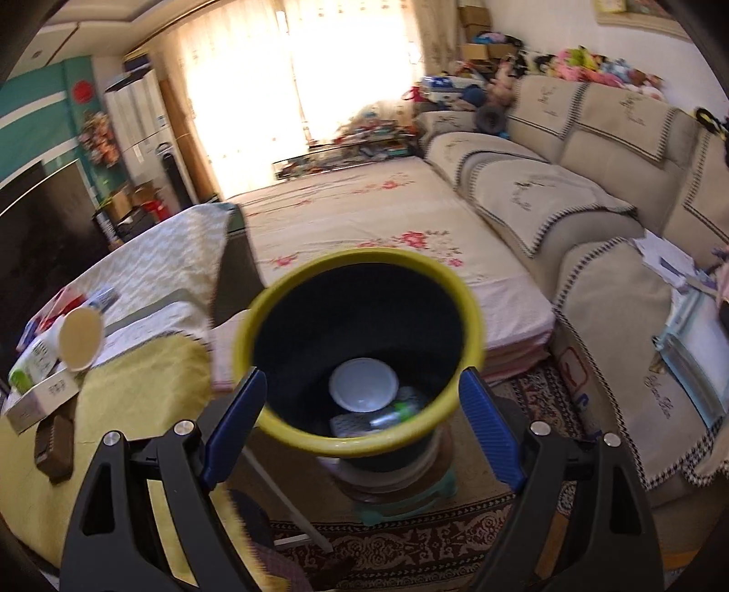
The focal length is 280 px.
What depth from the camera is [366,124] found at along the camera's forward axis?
226.8 centimetres

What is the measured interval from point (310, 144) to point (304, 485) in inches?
104.98

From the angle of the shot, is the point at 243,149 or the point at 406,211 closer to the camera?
the point at 406,211

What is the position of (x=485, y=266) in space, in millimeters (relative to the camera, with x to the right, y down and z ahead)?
(463, -121, 983)

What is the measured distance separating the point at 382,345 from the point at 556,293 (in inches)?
26.69

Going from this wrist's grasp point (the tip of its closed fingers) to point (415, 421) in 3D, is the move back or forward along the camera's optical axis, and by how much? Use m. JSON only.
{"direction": "forward", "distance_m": 0.043}

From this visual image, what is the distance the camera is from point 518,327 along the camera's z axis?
29.58 inches

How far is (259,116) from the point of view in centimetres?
212.3

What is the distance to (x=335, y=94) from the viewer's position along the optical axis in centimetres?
207.8

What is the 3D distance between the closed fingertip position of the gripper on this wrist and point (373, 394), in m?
0.28

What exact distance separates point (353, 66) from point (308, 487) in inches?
115.41

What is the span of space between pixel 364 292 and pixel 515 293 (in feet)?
2.38

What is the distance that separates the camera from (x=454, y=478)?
0.62m

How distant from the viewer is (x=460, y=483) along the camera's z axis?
63.4 cm

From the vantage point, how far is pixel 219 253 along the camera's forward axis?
1.301 ft

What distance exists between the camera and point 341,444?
6.60 inches

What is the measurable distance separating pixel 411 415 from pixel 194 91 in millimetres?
3110

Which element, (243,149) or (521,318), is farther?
(243,149)

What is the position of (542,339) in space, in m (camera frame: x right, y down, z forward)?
(0.575, 0.133, 0.755)

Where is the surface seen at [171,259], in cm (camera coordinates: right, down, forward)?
(-26.7, -5.5, 32.5)

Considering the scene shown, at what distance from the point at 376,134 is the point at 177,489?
260.3 centimetres

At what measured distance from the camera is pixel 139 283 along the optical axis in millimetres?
304

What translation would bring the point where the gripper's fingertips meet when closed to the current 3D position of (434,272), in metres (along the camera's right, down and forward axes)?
(0.073, -0.063, 0.153)

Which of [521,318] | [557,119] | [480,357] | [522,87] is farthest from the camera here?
[522,87]

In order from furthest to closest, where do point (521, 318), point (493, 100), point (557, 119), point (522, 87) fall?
point (493, 100) > point (522, 87) > point (557, 119) > point (521, 318)

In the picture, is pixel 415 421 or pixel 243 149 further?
pixel 243 149

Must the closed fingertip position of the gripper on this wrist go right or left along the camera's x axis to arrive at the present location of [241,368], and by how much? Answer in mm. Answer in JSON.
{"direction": "left", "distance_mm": 109}
